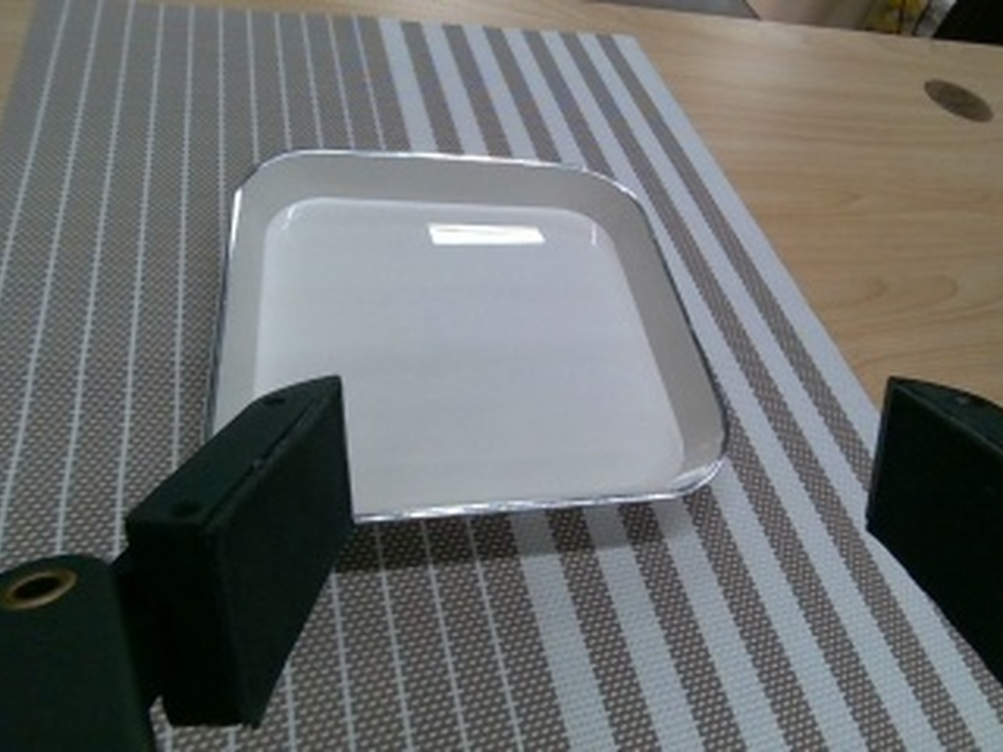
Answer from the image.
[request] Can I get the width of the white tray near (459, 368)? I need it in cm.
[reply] That'd be about 15.4 cm.
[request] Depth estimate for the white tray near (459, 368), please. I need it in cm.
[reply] 22.7 cm.
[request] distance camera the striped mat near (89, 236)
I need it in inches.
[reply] About 8.9 in.
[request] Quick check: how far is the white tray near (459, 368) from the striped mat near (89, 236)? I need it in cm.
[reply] That's roughly 13.3 cm.
